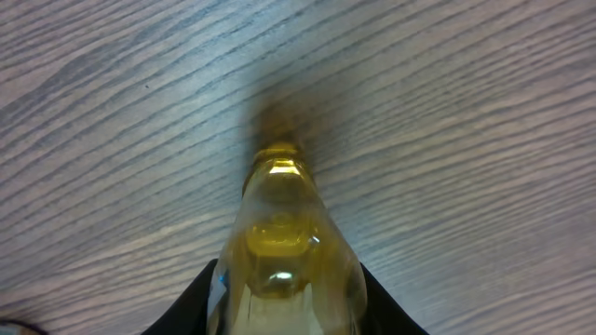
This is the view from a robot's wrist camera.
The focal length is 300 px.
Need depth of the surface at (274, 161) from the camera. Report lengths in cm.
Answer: 19.7 centimeters
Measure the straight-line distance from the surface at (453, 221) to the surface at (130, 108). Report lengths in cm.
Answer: 23.4 centimeters
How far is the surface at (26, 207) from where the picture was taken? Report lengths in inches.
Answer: 7.9 inches
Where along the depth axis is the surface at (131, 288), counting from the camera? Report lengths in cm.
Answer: 22.4 centimeters
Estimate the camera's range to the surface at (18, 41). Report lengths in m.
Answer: 0.172 meters
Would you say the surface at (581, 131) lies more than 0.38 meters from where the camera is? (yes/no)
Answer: No
